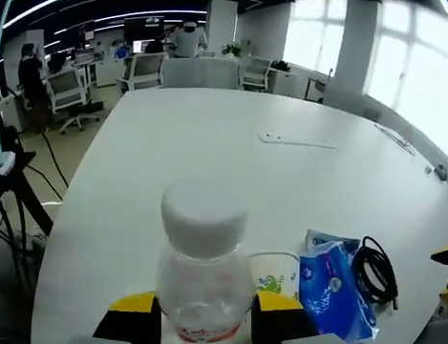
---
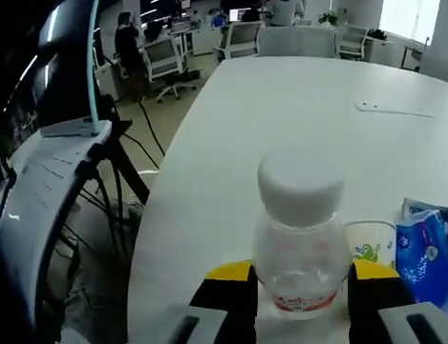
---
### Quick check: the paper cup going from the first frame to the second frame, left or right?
right

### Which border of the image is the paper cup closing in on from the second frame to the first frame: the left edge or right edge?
left edge

